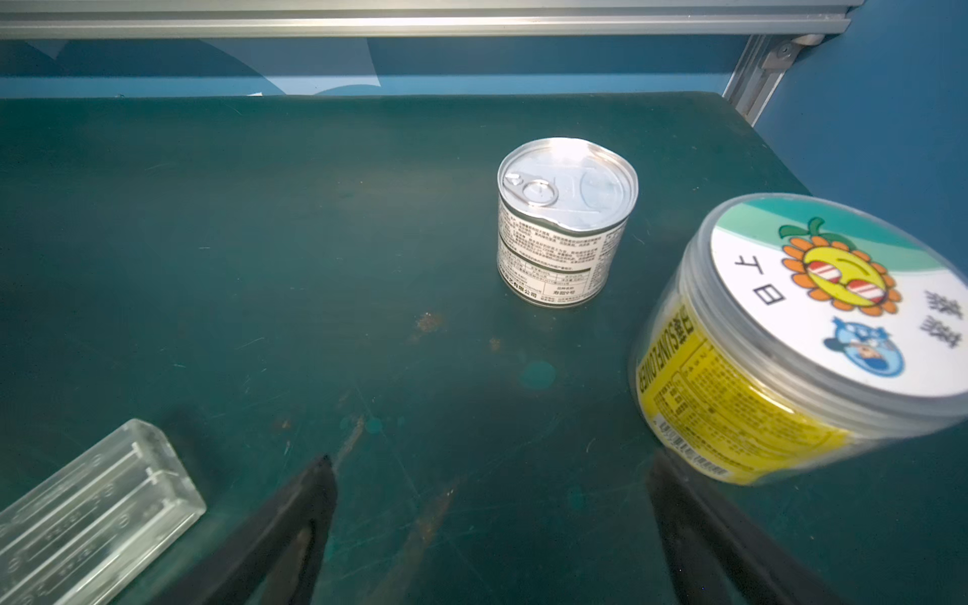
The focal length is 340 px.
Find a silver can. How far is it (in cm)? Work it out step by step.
Pixel: (566, 183)
Opposite edges: (498, 198), (617, 244)
Span in the image = √((617 − 498)² + (244 − 198)²) = 128 px
Physical span ≈ 6.9 cm
Distance = focal length × physical span / span in the image = 340 × 6.9 / 128 = 18.3 cm
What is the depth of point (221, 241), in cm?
24.7
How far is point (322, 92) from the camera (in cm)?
38.8
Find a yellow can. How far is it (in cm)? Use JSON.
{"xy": [798, 360], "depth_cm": 10.4}
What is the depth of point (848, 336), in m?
0.11
